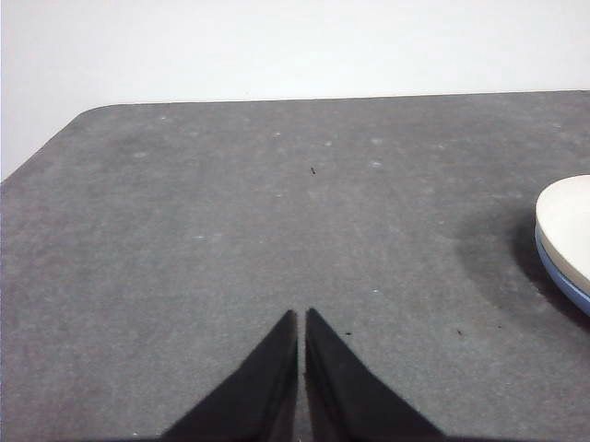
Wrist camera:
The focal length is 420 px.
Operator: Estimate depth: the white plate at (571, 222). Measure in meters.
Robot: About 0.345m.
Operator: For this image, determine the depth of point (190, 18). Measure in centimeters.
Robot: About 62.5cm.
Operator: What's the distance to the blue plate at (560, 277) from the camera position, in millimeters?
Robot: About 284mm.
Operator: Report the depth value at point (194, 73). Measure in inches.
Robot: About 26.2in.
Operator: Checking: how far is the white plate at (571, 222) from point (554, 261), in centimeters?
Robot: About 8.1cm.
